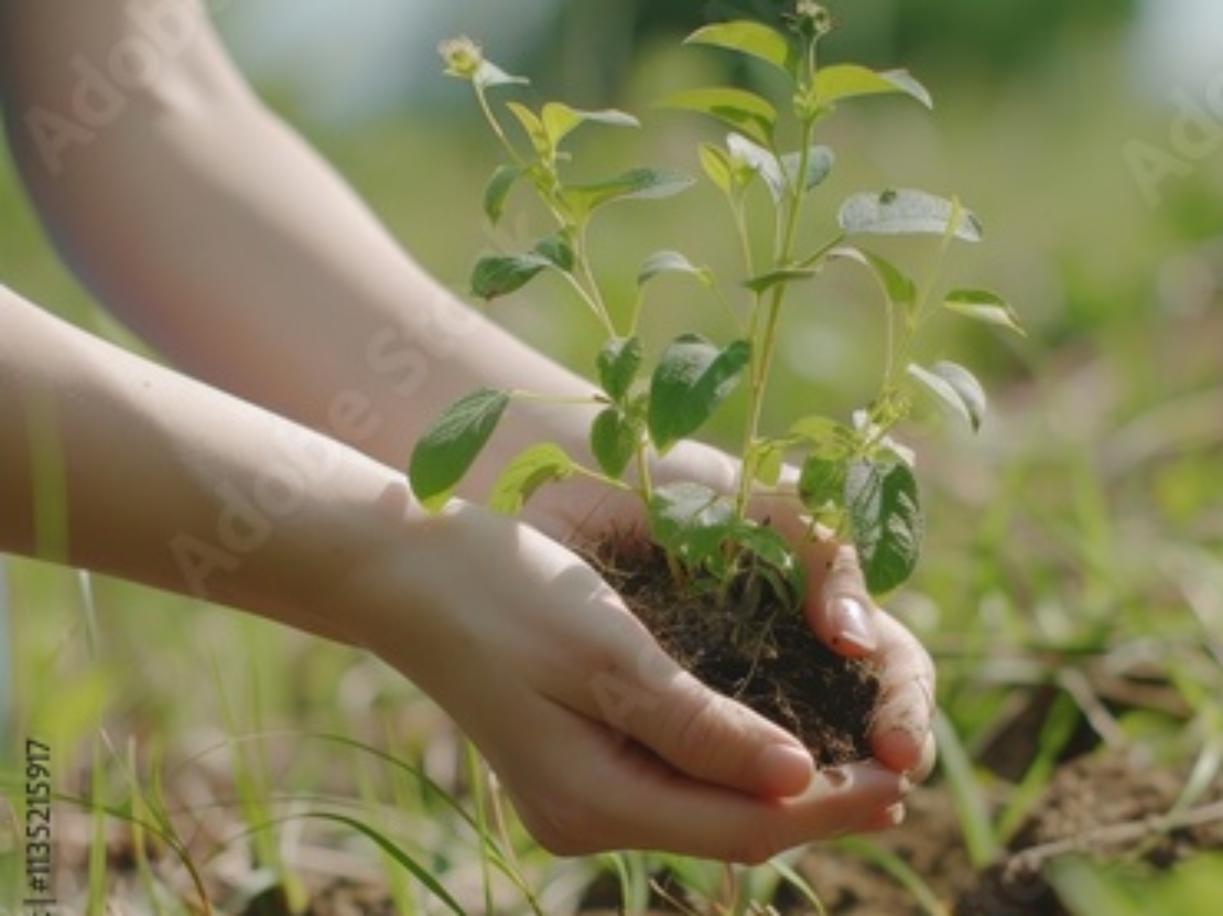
Less than 70 cm from the camera: is that where the spot at <1069, 815> is?
no
Less than 40 cm from the camera: is that where the green leaf at <884, 520> is?
no
Less than 60 cm from the camera: is that where the plant stem at <778, 289> is?
no
Less than 40 cm from the camera: is that where the clump of soil at <748, 649> is?
no
